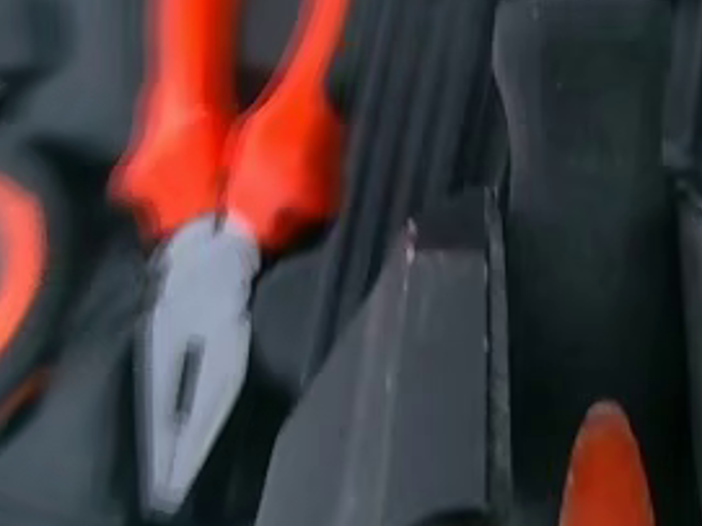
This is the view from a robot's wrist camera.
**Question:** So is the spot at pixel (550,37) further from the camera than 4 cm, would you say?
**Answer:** Yes

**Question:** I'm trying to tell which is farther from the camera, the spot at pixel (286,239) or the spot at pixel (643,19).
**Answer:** spot at pixel (286,239)

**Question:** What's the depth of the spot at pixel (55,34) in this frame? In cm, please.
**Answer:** 22.2

